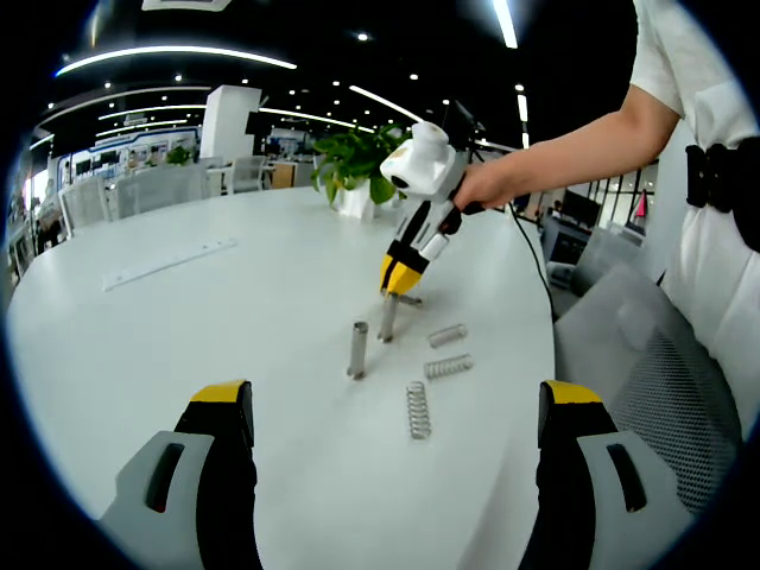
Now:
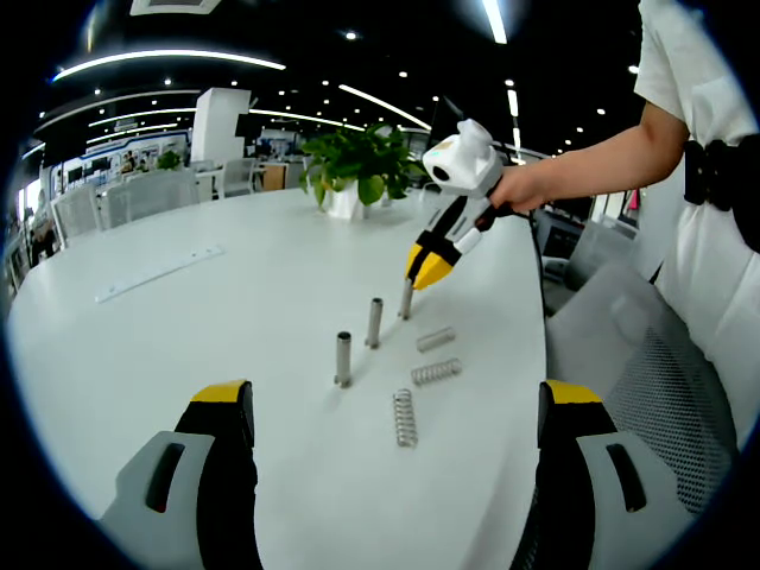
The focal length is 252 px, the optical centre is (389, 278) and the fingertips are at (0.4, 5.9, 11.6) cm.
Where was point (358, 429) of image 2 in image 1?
[370, 421]
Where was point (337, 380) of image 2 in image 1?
[350, 372]
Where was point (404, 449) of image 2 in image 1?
[416, 442]
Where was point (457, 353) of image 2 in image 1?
[469, 349]
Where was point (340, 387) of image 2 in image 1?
[352, 379]
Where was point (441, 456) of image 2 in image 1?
[452, 450]
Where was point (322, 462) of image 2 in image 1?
[332, 455]
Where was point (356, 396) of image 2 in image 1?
[369, 388]
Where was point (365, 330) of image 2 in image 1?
[378, 324]
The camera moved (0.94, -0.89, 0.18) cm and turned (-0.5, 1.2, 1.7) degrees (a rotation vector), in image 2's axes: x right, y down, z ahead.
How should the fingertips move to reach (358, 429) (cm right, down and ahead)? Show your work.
Same point in image 1: (370, 421)
Lens distortion: too large to triangulate
Depth ≈ 17.5 cm
Right of the camera ≈ -2.5 cm
Down from the camera ≈ 12.1 cm
Offset = (right, down, depth) - fingertips = (-2.5, 12.1, 17.5) - (0.4, 5.9, 11.6) = (-2.9, 6.2, 5.9) cm
Between the fingers? no
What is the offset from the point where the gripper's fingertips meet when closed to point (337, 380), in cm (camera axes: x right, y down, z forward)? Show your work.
Same point in image 1: (350, 372)
Lens distortion: too large to triangulate
Depth ≈ 21.2 cm
Right of the camera ≈ -4.7 cm
Down from the camera ≈ 9.2 cm
Offset = (right, down, depth) - fingertips = (-4.7, 9.2, 21.2) - (0.4, 5.9, 11.6) = (-5.1, 3.3, 9.6) cm
Between the fingers? no
